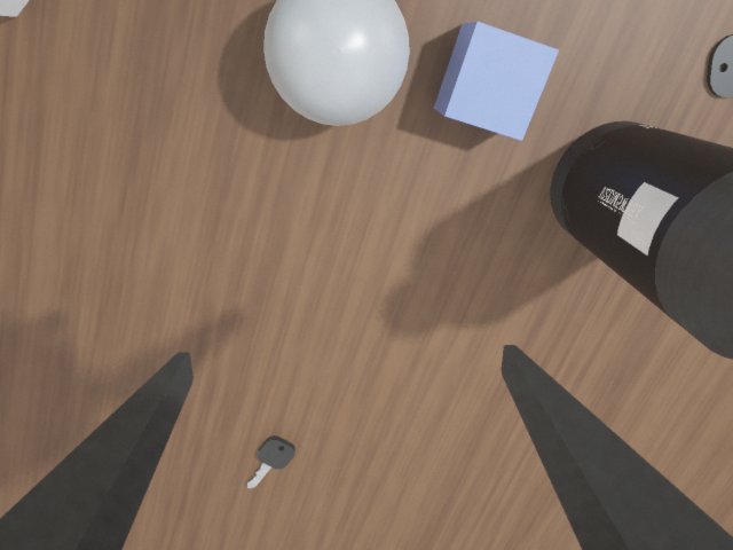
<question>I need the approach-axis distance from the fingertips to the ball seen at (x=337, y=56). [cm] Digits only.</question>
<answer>8.3</answer>
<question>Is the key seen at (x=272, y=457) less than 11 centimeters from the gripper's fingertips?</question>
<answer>No</answer>
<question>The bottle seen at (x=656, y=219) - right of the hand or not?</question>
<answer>Yes</answer>
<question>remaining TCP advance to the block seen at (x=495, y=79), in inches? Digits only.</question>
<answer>4.4</answer>
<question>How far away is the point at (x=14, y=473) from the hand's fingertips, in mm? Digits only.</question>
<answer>293</answer>
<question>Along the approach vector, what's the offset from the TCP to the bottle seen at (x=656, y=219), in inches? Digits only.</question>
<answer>2.0</answer>
